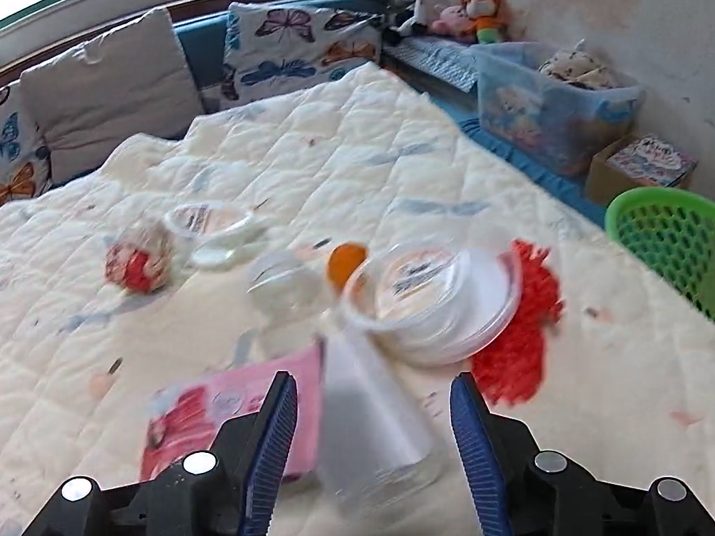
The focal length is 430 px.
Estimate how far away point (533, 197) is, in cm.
37.3
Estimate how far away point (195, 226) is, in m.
0.306
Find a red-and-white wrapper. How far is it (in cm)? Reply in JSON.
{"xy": [140, 266], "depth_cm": 27.7}
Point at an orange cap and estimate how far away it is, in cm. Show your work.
Position in the image: (348, 262)
Edges: (329, 282), (359, 242)
Size in pixels = sqrt((359 - 329)^2 + (282 - 242)^2) = 50 px
Real size: about 3.0 cm
Distance from the camera = focal length * real size / size in pixels = 430 * 3.0 / 50 = 25.8 cm
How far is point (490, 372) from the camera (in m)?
0.227
